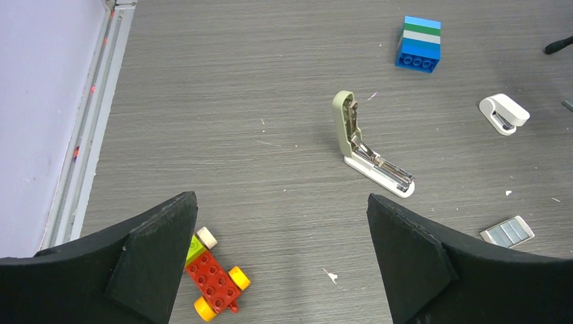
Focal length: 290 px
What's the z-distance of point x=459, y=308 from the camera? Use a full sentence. The camera is separated from point x=459, y=308 by 7.1cm.
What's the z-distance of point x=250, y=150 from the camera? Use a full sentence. The camera is separated from point x=250, y=150 by 43.3cm.
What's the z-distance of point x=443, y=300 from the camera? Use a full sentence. The camera is separated from point x=443, y=300 by 7.9cm.
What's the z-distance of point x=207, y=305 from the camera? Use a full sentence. The camera is separated from point x=207, y=305 by 31.6cm.
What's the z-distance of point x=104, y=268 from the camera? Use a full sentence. The camera is separated from point x=104, y=268 by 7.4cm.
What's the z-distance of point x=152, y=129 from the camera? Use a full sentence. The camera is separated from point x=152, y=129 by 44.7cm.
